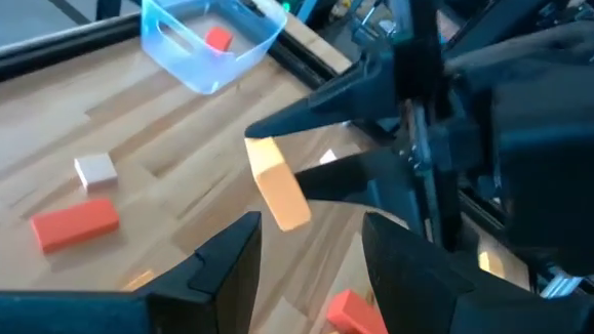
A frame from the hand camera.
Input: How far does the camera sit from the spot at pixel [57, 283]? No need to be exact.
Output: Roughly 26 cm.
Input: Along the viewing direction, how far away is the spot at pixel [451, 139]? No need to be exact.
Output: Roughly 15 cm.
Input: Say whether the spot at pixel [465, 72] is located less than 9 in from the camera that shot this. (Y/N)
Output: Y.
